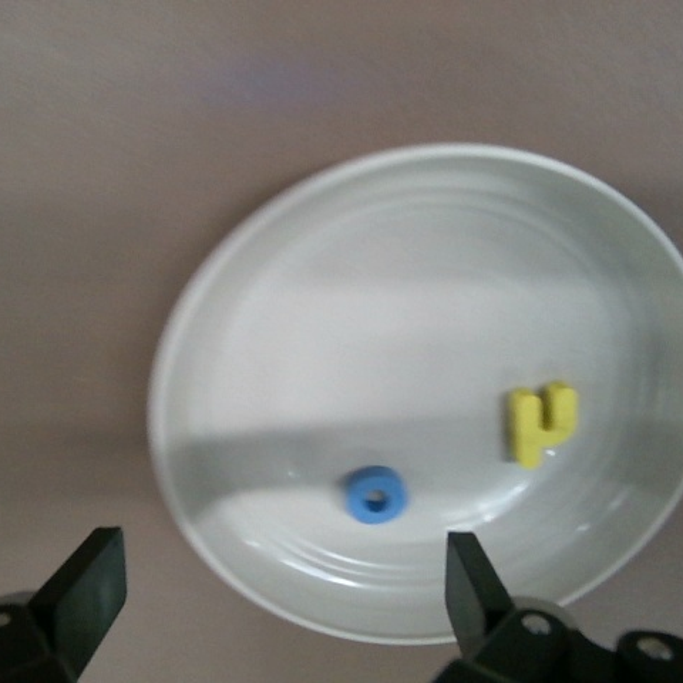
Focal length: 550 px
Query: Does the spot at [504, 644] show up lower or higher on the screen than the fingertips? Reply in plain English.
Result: In the photo, the spot at [504, 644] appears lower than the fingertips.
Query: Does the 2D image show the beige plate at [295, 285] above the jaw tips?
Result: Yes.
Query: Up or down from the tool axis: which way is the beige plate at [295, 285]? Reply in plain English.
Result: It's up.
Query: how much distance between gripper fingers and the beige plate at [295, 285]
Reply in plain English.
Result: About 0.086 metres.
